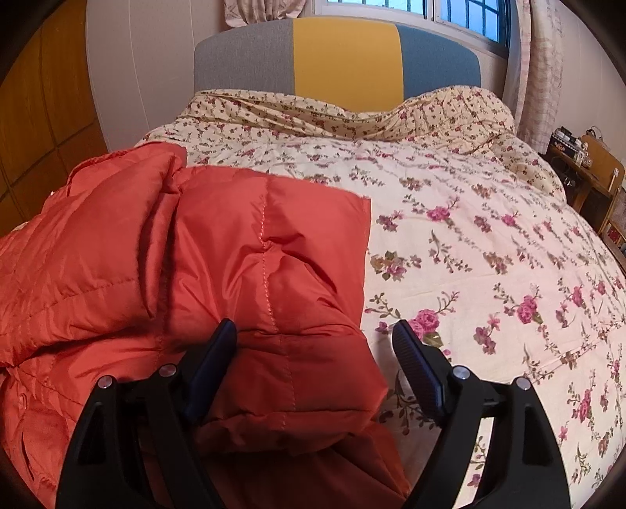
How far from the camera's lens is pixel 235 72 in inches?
24.44

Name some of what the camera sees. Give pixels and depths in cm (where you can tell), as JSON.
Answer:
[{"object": "wooden side table", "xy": [587, 178]}, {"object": "floral quilt", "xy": [489, 250], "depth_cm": 17.0}, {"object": "jacket", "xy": [250, 266], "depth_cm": 11.5}]

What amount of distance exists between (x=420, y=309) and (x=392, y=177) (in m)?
0.162

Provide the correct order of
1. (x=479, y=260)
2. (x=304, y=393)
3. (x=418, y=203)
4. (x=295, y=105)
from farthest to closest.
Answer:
(x=295, y=105)
(x=418, y=203)
(x=479, y=260)
(x=304, y=393)

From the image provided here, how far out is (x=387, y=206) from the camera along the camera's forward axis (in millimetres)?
207

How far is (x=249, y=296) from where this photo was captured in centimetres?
11.0

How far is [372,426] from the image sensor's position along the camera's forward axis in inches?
3.30

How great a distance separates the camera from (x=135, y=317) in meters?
0.086

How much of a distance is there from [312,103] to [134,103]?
1.134 meters

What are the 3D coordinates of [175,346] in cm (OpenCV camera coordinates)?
(-6.8, 4.2, 10.1)

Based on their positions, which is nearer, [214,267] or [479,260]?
[214,267]

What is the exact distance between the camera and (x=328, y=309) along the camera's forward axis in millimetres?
105

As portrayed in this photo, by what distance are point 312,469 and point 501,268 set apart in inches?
7.78

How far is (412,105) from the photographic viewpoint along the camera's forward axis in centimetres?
64.3

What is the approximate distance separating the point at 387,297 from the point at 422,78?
0.906 m

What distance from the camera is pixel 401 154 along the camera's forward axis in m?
0.454

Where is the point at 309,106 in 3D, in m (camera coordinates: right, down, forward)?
(-0.010, -0.488, 0.640)

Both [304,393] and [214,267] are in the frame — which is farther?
[214,267]
